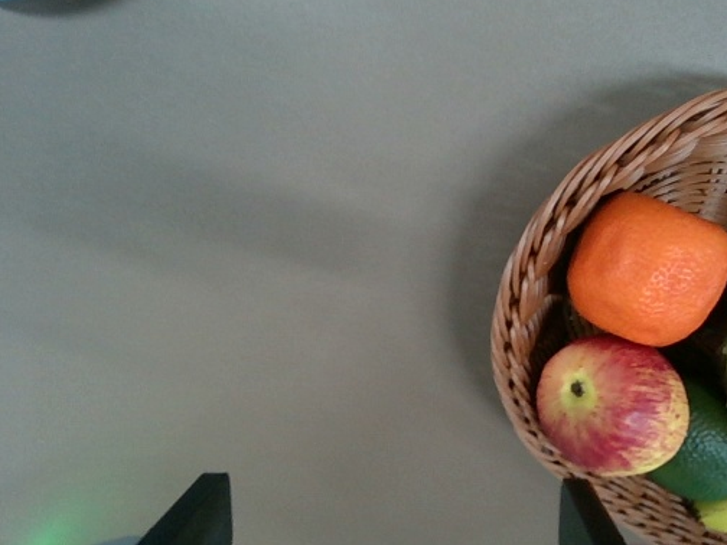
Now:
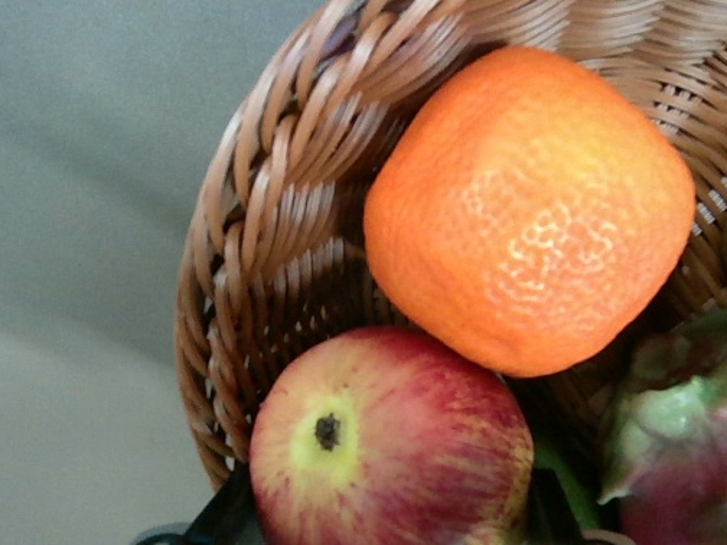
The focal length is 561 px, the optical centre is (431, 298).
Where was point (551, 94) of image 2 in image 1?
[646, 221]
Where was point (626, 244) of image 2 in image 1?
[697, 276]
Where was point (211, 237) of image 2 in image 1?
[505, 313]
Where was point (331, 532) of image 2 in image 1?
[592, 429]
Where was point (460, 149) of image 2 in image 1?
[611, 253]
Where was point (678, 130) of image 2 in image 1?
[726, 191]
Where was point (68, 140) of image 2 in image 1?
[396, 274]
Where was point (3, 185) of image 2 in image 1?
[367, 303]
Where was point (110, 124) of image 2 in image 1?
[415, 261]
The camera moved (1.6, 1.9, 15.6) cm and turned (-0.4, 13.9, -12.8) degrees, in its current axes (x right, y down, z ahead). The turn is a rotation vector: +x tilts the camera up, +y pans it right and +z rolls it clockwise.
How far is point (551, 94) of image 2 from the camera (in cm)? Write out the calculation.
Match in image 1: (646, 221)
Lens distortion: small
Without the rotation = (646, 221) rotated by (0.4, -13.9, 12.8) degrees = (513, 254)
Shift in y = 254 - 94 = 160 px
Pixels from centre = 254 - 298 = -44 px
Depth = (focal length * move down - pixels from centre * move ahead) / shift = (561 * 1.9 - (-44) * 15.6) / 160 = (1065.9 - (-686.4)) / 160 = 1752.3 / 160 = 11.0 cm
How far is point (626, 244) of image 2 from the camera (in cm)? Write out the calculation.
Match in image 1: (697, 276)
Lens distortion: small
Without the rotation = (697, 276) rotated by (0.4, -13.9, 12.8) degrees = (545, 314)
Shift in x = 545 - 626 = -81 px
Pixels from centre = 545 - 431 = 114 px
Depth = (focal length * move right - pixels from centre * move ahead) / shift = (561 * 1.6 - 114 * 15.6) / (-81) = (897.6 - 1778.4) / (-81) = -880.8 / (-81) = 10.9 cm
